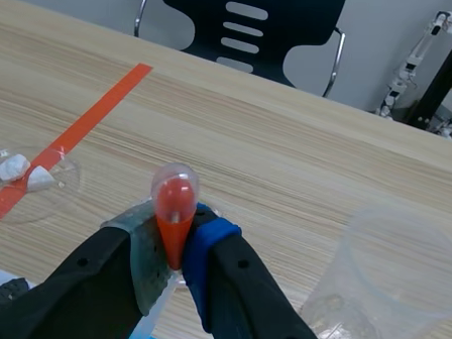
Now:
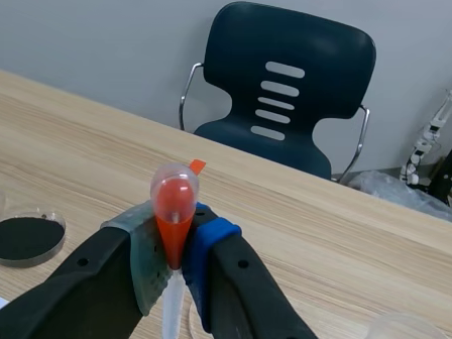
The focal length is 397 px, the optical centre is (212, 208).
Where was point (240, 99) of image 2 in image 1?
[203, 24]
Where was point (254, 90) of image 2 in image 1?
[219, 13]
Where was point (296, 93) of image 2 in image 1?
[264, 16]
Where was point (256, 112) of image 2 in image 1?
[222, 41]
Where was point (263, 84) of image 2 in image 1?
[229, 6]
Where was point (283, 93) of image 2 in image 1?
[250, 16]
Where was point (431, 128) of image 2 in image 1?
[407, 66]
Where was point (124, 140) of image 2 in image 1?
[53, 41]
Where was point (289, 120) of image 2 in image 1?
[257, 50]
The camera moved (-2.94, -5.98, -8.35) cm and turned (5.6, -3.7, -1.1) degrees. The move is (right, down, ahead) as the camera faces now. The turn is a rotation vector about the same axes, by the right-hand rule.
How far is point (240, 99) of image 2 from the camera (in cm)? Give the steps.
In image 1: (203, 24)
Lens distortion: small
Corrected for the turn = (203, 24) rotated by (-5.6, 3.7, 1.1) degrees = (232, 69)
Parallax in y = 69 - 99 = -30 px
Pixels from centre = 69 - 208 = -139 px
Depth = (focal length * move down - pixels from centre * move ahead) / parallax = (397 * (-5.98) - (-139) * (-8.35)) / (-30) = (-2374.06 - 1160.65) / (-30) = -3534.71 / (-30) = 117.8 cm
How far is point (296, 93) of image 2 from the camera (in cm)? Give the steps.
In image 1: (264, 16)
Lens distortion: small
Corrected for the turn = (264, 16) rotated by (-5.6, 3.7, 1.1) degrees = (291, 61)
Parallax in y = 61 - 93 = -32 px
Pixels from centre = 61 - 208 = -147 px
Depth = (focal length * move down - pixels from centre * move ahead) / parallax = (397 * (-5.98) - (-147) * (-8.35)) / (-32) = (-2374.06 - 1227.45) / (-32) = -3601.51 / (-32) = 112.5 cm
